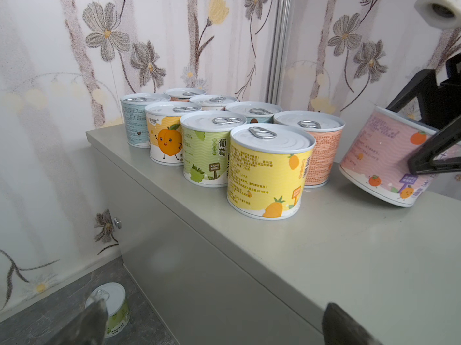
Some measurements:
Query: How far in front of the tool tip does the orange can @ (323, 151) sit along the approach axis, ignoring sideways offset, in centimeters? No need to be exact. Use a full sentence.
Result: The fingertips would draw even with the orange can @ (323, 151) after a forward move of 15 centimeters.
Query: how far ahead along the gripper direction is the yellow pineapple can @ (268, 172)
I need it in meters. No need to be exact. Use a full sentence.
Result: The forward offset of the yellow pineapple can @ (268, 172) from the gripper's fingertips along the tool axis is 0.10 meters.
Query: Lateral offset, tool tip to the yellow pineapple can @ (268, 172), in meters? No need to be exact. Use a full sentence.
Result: In the left-right direction, the yellow pineapple can @ (268, 172) is displaced from the claw by 0.05 meters right.
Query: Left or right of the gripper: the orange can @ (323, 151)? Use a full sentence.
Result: To grasp the orange can @ (323, 151), the jaws have to slide right.
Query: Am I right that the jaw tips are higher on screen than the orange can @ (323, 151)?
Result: No.
